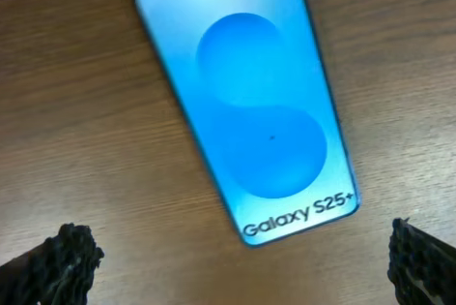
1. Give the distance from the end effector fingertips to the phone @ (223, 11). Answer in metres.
0.104 m
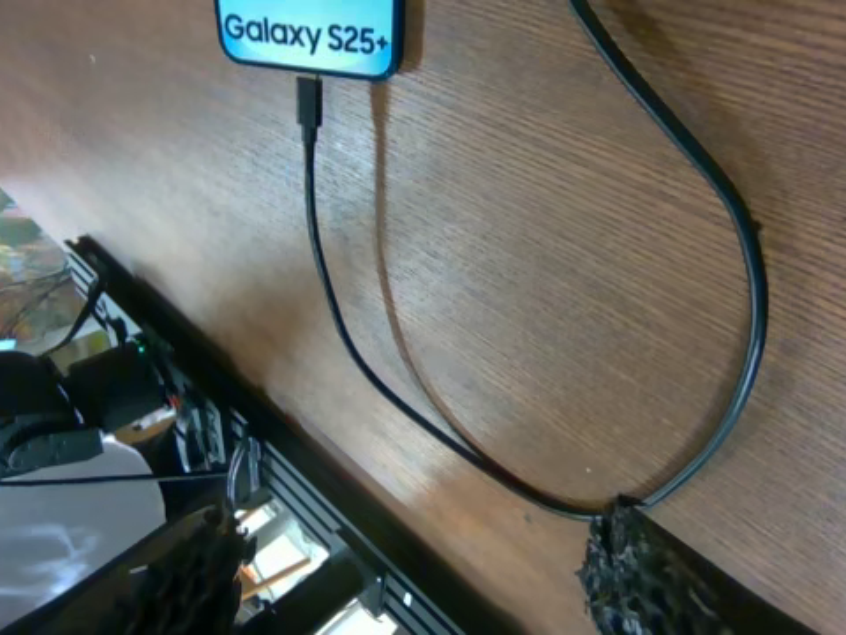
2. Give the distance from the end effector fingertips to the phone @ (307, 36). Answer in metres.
0.203 m
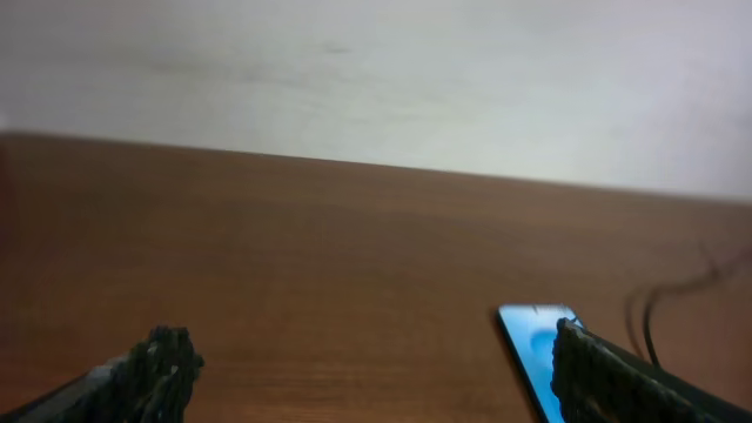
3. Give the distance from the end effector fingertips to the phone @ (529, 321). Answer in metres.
0.283 m
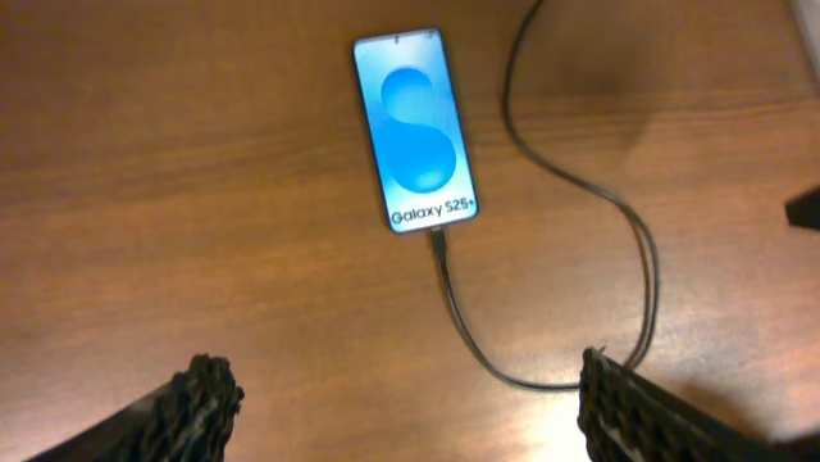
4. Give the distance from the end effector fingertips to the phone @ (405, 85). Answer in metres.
0.294 m
